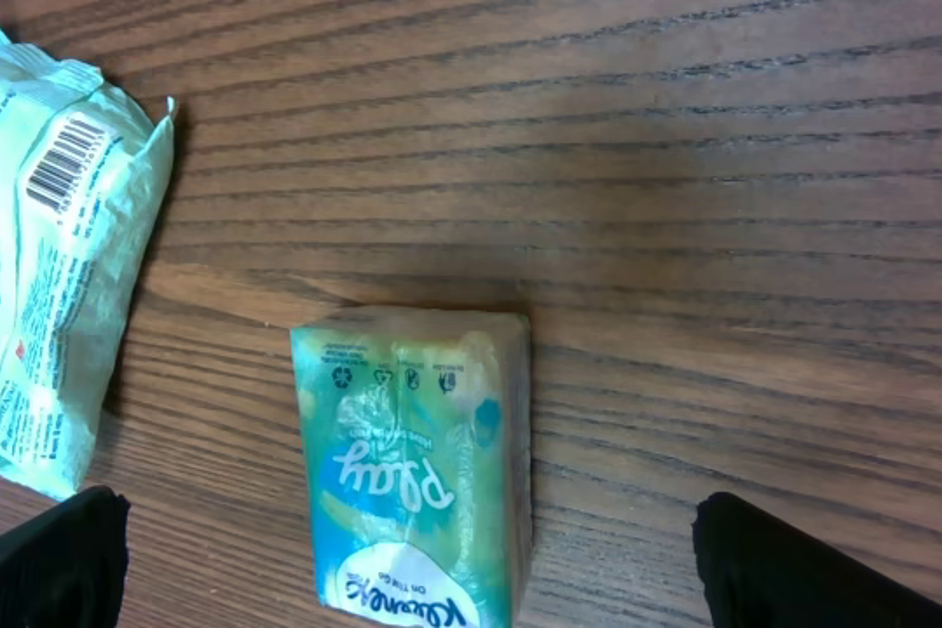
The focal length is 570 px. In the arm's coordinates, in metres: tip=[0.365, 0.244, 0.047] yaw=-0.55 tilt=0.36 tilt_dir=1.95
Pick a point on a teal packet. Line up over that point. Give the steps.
Teal packet: pixel (40, 164)
Where the gripper would land: (459, 457)
Offset right in the image ≈ -0.111 m
Offset up in the image ≈ 0.061 m
Image right, in the arm's axes = (cos(yaw), sin(yaw)) = (cos(-0.55), sin(-0.55)) = (0.853, -0.523)
Image up, in the arm's axes = (-sin(yaw), cos(yaw)) = (0.523, 0.853)
Move = offset right × image right + offset up × image up = -0.111 × (0.853, -0.523) + 0.061 × (0.523, 0.853) = (-0.063, 0.110) m
Goal = tip + move = (0.365, 0.244) + (-0.063, 0.110) = (0.302, 0.354) m
Length of the move = √((-0.063)² + 0.110²) = 0.127 m
Lined up before moving (within 0.02 m)? 0.127 ≥ 0.02, so no
